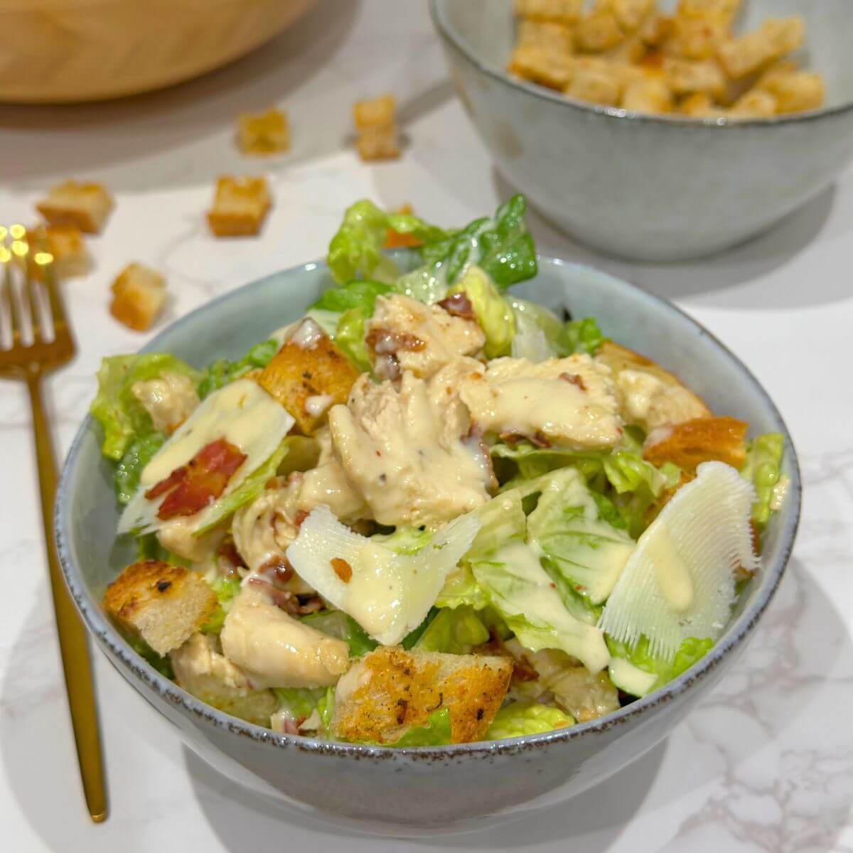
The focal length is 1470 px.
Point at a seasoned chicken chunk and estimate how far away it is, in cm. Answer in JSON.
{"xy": [541, 400], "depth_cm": 34.8}
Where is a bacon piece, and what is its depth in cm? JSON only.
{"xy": [197, 480], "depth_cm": 35.3}
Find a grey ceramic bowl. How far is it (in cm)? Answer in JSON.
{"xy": [419, 770], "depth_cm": 28.4}
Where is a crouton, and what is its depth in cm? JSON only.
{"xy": [419, 694], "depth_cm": 30.6}
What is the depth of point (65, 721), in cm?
37.4
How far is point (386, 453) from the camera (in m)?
0.338
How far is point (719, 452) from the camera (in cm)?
35.5
